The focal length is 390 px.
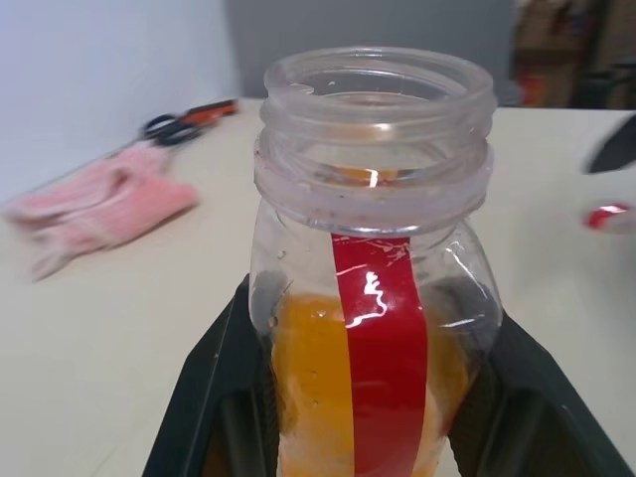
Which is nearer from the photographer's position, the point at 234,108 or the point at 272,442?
the point at 272,442

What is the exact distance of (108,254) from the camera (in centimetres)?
35.8

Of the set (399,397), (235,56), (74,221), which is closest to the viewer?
(399,397)

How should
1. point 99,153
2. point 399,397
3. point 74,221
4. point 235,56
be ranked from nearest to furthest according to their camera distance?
1. point 399,397
2. point 74,221
3. point 99,153
4. point 235,56

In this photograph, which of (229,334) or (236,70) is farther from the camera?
(236,70)

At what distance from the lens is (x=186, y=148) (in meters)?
0.581

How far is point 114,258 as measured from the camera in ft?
1.152

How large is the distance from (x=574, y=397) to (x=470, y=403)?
0.053 ft

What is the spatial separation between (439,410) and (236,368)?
0.034 metres

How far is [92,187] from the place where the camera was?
16.54 inches

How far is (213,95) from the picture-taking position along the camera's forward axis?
0.803m

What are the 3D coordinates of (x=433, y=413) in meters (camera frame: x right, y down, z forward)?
(0.019, 0.029, 0.064)

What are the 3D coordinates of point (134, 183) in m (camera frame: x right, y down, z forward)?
(-0.200, -0.061, 0.416)

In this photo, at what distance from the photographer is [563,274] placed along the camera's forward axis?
27.6 centimetres

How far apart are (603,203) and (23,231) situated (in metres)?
0.575

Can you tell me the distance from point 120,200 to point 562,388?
411mm

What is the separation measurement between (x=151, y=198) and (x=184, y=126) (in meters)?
0.283

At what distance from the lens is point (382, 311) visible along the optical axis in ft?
0.193

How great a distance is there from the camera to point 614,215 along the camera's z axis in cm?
31.5

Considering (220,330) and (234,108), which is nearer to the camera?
(220,330)

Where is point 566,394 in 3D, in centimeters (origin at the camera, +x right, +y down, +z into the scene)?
(4.0, 2.5, 6.2)

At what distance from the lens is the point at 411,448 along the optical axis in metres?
0.067

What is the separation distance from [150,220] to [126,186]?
0.195 ft
